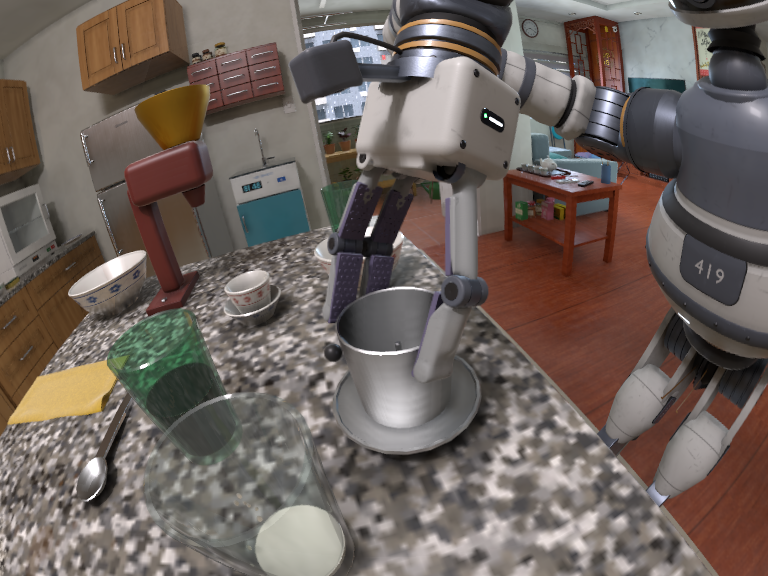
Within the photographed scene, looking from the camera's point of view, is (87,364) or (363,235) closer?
(363,235)

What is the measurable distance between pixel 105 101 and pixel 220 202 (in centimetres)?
120.2

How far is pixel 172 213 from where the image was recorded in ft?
4.980

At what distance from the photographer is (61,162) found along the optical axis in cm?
160.4

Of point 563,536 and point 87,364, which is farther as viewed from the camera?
point 87,364

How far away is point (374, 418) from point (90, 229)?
110.99 inches

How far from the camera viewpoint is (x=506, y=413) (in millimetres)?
230

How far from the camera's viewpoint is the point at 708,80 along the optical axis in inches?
7.88

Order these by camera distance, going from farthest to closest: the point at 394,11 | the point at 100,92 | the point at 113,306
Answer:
1. the point at 100,92
2. the point at 113,306
3. the point at 394,11

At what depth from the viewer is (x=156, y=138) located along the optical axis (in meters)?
0.381

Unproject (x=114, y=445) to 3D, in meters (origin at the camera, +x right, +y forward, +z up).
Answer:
(-0.257, 0.231, -0.150)

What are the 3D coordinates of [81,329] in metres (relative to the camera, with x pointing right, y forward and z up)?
(-0.564, 0.460, -0.077)

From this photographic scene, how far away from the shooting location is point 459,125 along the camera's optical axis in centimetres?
13.6

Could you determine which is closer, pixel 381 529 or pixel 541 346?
pixel 381 529

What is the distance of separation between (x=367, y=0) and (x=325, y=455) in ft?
14.734

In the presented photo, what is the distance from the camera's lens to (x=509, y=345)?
29.6cm

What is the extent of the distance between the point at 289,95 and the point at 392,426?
7.521ft

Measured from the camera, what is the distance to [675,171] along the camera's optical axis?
28.8 centimetres

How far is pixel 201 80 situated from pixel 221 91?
0.506 feet

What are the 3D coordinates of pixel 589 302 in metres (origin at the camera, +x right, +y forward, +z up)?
(1.162, 1.699, -0.082)

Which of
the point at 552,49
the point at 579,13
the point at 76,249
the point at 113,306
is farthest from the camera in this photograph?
the point at 552,49

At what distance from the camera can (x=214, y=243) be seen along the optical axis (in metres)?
1.826

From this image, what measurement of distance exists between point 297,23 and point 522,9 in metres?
3.826
